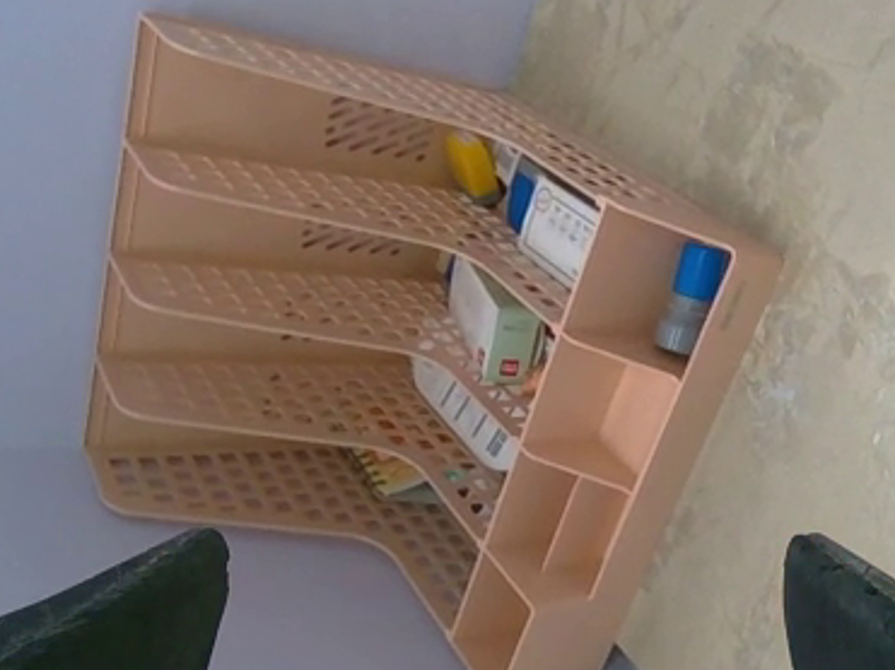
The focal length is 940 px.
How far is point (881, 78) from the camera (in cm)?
48.5
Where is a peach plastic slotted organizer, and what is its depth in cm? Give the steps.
Location: (290, 208)
Endpoints: (113, 224), (683, 480)
Size in the image = √((683 - 113)² + (480 - 224)²) = 625 px
Physical size ≈ 42.0 cm
Depth = focal length · physical size / size in the image = 940 · 42.0 / 625 = 63.2 cm
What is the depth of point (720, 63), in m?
0.571
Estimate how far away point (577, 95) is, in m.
0.675
